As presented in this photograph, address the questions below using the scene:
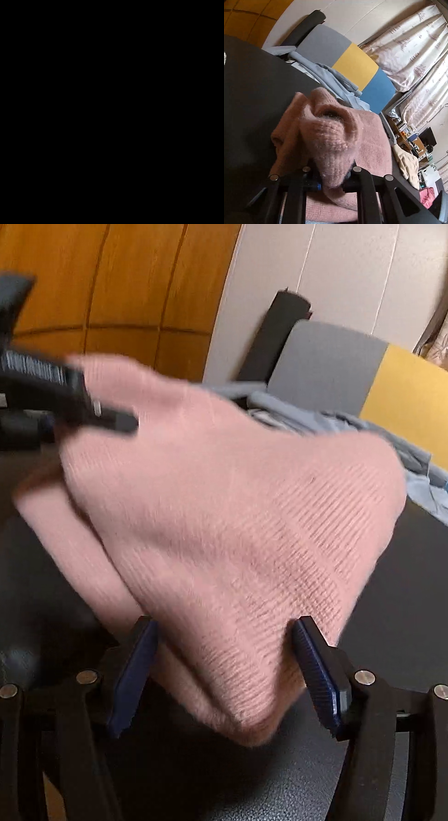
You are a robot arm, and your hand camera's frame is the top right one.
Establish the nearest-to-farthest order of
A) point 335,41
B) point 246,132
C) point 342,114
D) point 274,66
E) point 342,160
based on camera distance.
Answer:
point 342,160 < point 342,114 < point 246,132 < point 274,66 < point 335,41

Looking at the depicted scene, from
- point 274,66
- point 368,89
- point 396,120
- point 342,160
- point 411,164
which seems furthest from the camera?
point 396,120

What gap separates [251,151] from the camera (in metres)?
0.11

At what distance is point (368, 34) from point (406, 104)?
1051 mm

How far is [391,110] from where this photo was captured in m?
1.38

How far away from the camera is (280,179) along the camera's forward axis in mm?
61

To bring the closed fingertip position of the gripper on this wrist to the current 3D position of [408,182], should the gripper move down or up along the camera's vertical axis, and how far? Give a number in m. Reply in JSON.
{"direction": "down", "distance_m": 0.365}

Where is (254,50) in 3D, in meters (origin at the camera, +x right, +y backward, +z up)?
(-0.336, -0.289, 0.274)

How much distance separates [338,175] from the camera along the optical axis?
2.79 inches

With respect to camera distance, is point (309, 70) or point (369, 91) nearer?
point (309, 70)

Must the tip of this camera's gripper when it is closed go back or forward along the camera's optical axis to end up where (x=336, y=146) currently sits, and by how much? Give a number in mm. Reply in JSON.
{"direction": "back", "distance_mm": 55}

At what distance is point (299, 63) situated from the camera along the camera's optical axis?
689 millimetres

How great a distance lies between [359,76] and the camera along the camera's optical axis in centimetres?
96.1

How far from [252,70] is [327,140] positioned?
307 mm

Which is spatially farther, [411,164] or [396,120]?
[396,120]

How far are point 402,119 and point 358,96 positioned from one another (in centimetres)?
90.6

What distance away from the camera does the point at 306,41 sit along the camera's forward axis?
771 mm

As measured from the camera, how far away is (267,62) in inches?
11.62

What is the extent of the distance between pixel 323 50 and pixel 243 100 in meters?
0.86

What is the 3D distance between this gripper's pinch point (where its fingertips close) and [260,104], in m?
0.17

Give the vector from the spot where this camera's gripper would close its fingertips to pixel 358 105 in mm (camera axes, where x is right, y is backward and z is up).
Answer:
(187, -717, 97)

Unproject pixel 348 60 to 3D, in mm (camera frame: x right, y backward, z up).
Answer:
(122, -894, 469)

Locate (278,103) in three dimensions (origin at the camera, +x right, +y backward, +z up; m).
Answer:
(-0.129, -0.215, 0.022)

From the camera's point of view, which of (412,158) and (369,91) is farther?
(369,91)

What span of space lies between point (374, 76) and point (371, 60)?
0.556 ft

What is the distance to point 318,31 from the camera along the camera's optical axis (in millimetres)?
757

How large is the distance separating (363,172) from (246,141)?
0.16m
